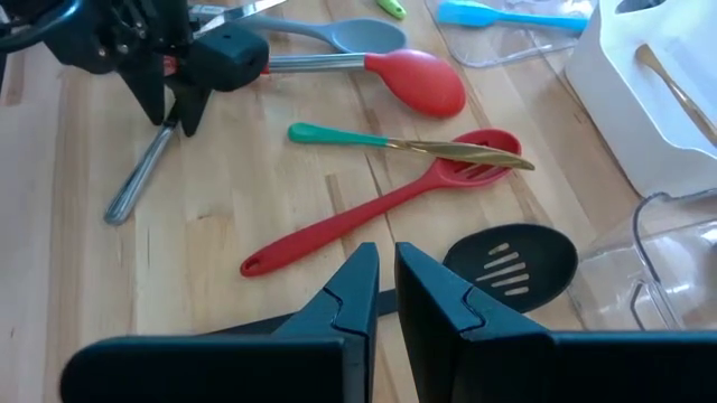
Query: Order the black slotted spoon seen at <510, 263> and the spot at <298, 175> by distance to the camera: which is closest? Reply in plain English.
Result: Of the two, the black slotted spoon seen at <510, 263> and the spot at <298, 175>, the one nearest the camera is the black slotted spoon seen at <510, 263>.
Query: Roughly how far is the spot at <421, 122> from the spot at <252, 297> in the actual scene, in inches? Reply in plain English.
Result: The distance separating the spot at <421, 122> and the spot at <252, 297> is roughly 9.0 inches.
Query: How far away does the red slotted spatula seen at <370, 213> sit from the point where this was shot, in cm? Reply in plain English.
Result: The depth of the red slotted spatula seen at <370, 213> is 31.7 centimetres.
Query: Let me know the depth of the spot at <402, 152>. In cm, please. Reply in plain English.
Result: The camera is separated from the spot at <402, 152> by 35.5 centimetres.
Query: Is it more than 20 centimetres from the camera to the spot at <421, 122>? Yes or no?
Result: yes
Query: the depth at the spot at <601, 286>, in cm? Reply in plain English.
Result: The z-distance from the camera to the spot at <601, 286> is 30.0 centimetres.
